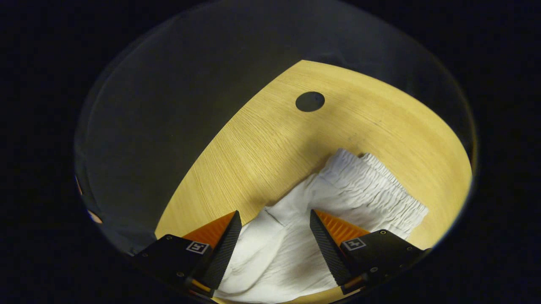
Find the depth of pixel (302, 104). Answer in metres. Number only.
0.251
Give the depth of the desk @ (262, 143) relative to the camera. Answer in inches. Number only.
10.2
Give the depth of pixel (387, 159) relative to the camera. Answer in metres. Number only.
0.142
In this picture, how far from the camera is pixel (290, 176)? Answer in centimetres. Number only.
20.8
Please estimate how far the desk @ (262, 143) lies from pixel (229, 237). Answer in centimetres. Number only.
20.0
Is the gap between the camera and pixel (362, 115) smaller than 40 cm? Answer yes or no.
yes
